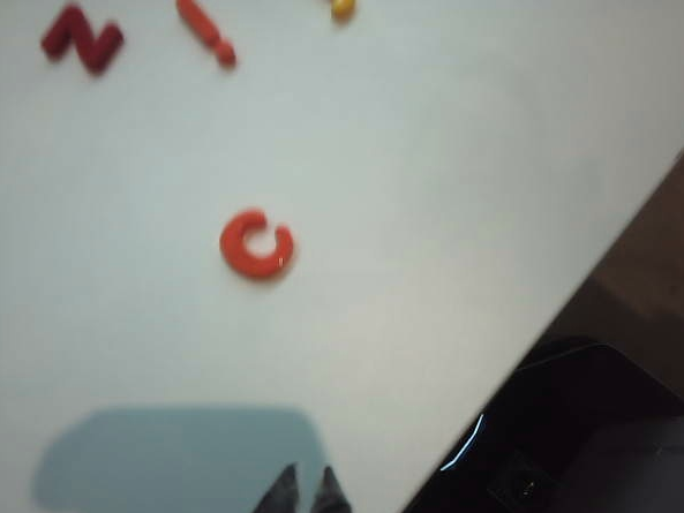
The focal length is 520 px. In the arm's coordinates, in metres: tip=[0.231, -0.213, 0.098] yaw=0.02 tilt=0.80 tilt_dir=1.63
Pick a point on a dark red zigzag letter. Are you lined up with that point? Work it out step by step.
Dark red zigzag letter: at (83, 39)
Going straight down, the gripper lands at: (333, 466)
Error right in the picture ~ -0.094 m
Error up in the picture ~ 0.143 m
Picture right, in the arm's axes = (cos(yaw), sin(yaw)) = (cos(0.02), sin(0.02)) = (1.000, 0.020)
Picture up, in the arm's axes = (-sin(yaw), cos(yaw)) = (-0.020, 1.000)
Move = error right * picture right + error up * picture up = -0.094 * (1.000, 0.020) + 0.143 * (-0.020, 1.000) = (-0.097, 0.141) m
Goal = tip + move = (0.231, -0.213) + (-0.097, 0.141) = (0.134, -0.072) m
Distance to move = sqrt((-0.097)**2 + 0.141**2) = 0.171 m
Lined up (within 0.02 m)? 0.171 >= 0.02, so no
